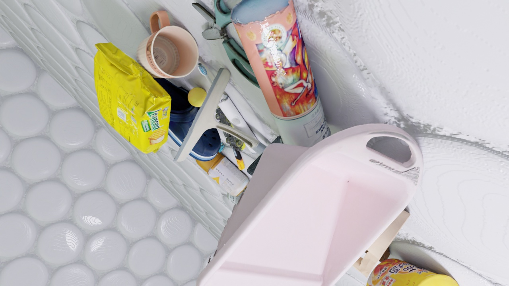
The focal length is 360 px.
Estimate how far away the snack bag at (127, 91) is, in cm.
72.9
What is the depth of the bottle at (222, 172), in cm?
100.6
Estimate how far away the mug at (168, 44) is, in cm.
64.2
